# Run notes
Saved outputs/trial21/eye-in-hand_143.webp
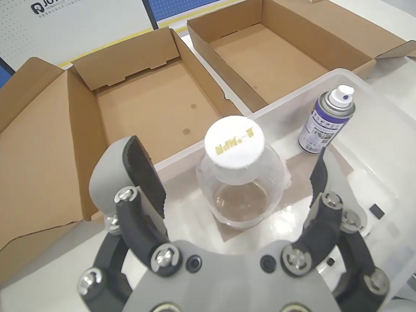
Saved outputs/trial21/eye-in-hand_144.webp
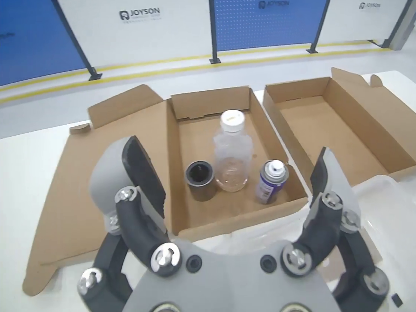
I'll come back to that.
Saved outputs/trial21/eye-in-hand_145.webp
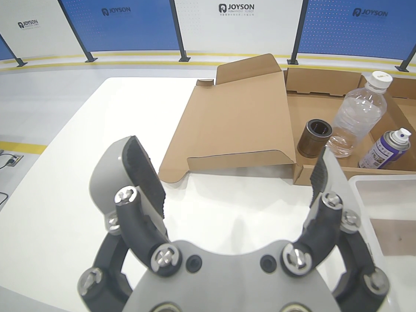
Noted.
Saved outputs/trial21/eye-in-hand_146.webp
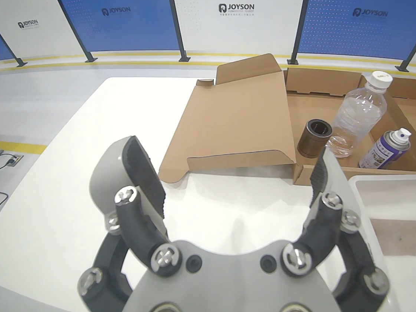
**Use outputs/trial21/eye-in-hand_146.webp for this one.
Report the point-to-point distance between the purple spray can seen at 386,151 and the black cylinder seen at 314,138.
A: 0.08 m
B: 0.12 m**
B

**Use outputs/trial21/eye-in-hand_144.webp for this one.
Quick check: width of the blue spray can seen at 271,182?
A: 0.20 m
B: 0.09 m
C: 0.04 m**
C

